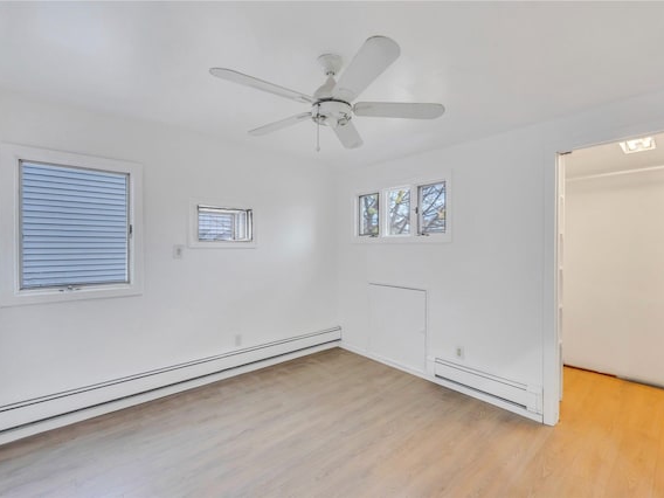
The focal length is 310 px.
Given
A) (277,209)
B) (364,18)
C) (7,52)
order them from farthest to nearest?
(277,209), (7,52), (364,18)

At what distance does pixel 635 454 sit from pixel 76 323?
408 cm

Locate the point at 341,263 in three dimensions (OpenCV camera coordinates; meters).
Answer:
(0.15, 0.20, 4.31)

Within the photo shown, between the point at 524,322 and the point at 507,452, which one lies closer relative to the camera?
the point at 507,452

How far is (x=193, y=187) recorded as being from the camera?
312 cm

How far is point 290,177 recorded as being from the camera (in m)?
3.85

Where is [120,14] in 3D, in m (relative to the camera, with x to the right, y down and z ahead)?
(-0.94, -1.06, 1.47)

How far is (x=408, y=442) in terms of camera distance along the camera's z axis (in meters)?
2.19

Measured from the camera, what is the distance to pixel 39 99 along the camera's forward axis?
238 cm

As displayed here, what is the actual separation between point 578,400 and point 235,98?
149 inches

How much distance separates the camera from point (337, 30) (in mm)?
1488

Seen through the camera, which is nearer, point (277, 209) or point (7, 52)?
point (7, 52)

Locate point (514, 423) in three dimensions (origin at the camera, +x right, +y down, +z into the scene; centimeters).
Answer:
(144, 137, 238)

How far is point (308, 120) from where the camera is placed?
264 cm

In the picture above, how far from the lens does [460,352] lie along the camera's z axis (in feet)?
9.83

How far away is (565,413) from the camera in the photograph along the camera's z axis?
2485 millimetres

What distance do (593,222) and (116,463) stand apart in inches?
184

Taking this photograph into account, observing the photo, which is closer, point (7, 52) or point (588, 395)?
point (7, 52)

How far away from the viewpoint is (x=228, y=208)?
3.37 metres

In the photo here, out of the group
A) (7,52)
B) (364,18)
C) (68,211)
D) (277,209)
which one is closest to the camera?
(364,18)

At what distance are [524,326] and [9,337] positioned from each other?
3.84 m

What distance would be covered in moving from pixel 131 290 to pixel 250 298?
1120 millimetres

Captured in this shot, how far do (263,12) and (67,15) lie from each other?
0.90m
